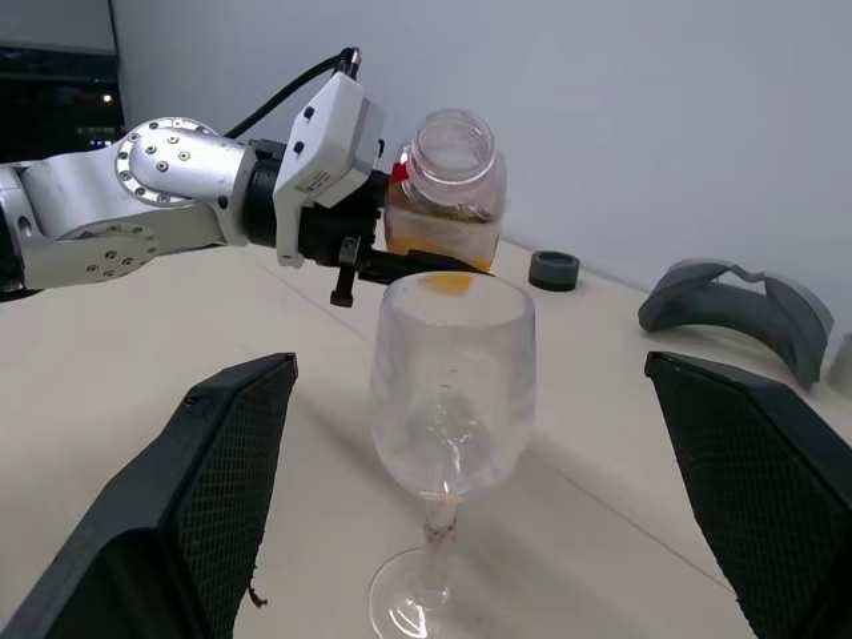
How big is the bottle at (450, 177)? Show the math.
Physical span ≈ 7.0 cm
Opposite edges: (436, 251), (464, 110)
Span in pixels = √((464 − 436)² + (251 − 110)²) = 144 px
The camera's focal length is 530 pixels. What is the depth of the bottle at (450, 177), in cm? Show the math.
Distance from the camera = focal length × physical span ÷ span in pixels = 530 × 7.0 ÷ 144 = 25.8 cm
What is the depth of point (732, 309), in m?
0.504
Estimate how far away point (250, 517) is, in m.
0.077
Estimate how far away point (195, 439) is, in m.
0.067
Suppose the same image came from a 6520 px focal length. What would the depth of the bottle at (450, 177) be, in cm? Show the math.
Distance from the camera = focal length × physical span ÷ span in pixels = 6520 × 7.0 ÷ 144 = 316.9 cm
